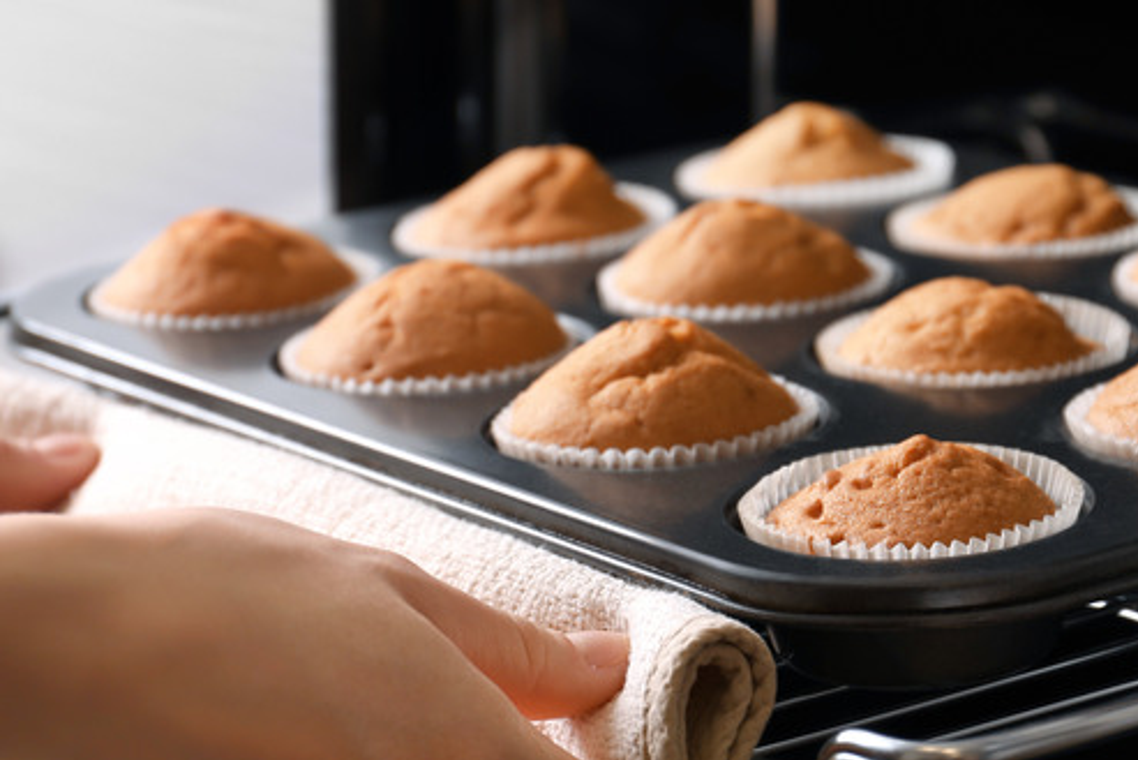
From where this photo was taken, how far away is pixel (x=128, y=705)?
0.564 m.
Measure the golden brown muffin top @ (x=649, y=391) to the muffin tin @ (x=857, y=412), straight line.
0.052 m.
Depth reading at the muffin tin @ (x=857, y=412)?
0.781 m.
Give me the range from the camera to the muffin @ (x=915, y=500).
0.693 m.
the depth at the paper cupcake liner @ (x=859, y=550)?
0.681 m.
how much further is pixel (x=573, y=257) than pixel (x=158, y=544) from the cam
0.346 m.
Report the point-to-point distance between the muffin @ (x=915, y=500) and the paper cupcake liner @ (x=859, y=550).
0.019 m.
